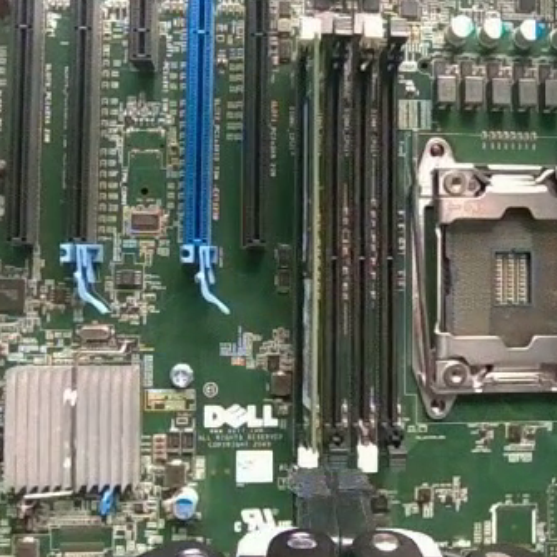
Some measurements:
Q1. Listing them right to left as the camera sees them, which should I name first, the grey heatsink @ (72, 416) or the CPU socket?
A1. the CPU socket

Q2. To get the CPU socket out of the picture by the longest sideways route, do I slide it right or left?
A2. left

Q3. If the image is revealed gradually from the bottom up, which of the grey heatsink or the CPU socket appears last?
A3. the CPU socket

